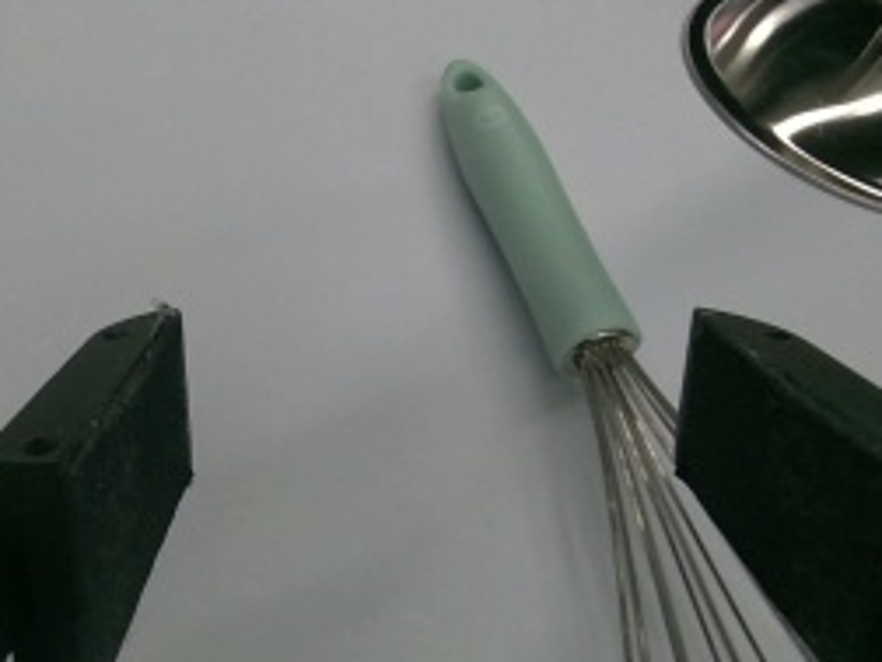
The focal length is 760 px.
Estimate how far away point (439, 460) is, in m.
0.186
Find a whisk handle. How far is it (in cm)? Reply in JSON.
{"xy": [579, 306], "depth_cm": 18.7}
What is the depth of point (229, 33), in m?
0.276
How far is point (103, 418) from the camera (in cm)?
7.5
